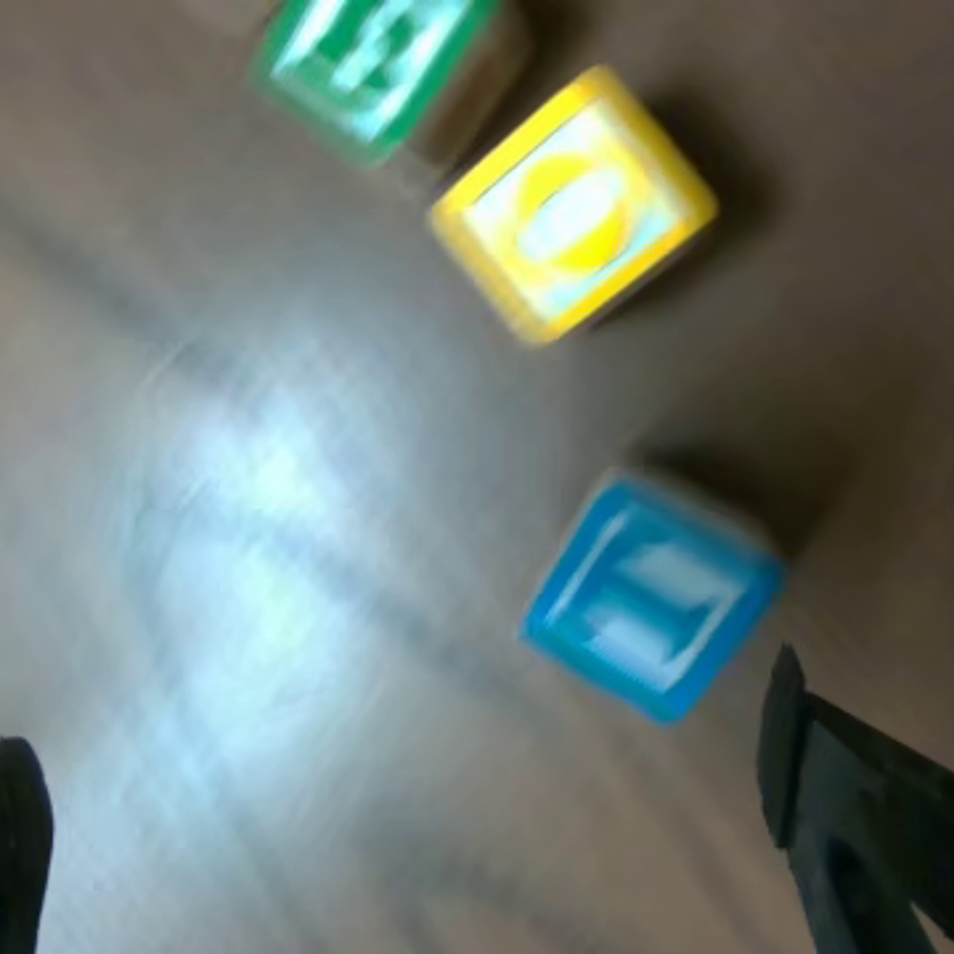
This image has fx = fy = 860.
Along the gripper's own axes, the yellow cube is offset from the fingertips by 2.7 centimetres to the right, 5.2 centimetres up and 6.4 centimetres forward.
